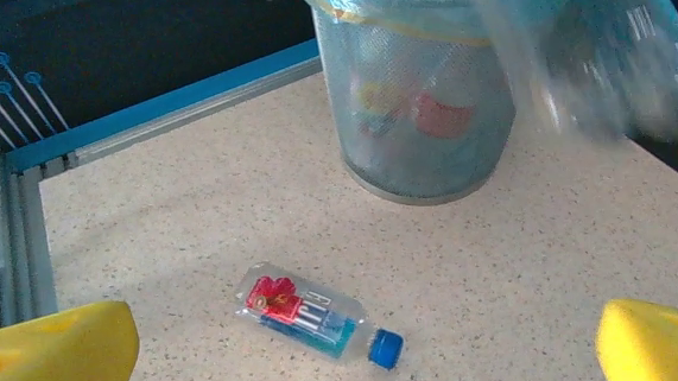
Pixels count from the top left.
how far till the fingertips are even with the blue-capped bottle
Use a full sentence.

The remaining forward travel before the fingers are even with the blue-capped bottle is 9.5 in.

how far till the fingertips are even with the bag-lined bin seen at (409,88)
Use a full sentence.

The remaining forward travel before the fingers are even with the bag-lined bin is 12.1 in.

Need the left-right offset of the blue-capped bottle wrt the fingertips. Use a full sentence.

Lining my fingers up with the blue-capped bottle takes a sideways move of 2.0 in left.

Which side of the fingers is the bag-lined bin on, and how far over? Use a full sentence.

To be in line with the bag-lined bin, the fingertips should slide 1.6 in right.

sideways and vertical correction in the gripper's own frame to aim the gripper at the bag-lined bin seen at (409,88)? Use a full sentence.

The sideways and vertical offset from the gripper's axis to the bag-lined bin seen at (409,88) is 1.6 in right and 2.1 in down.

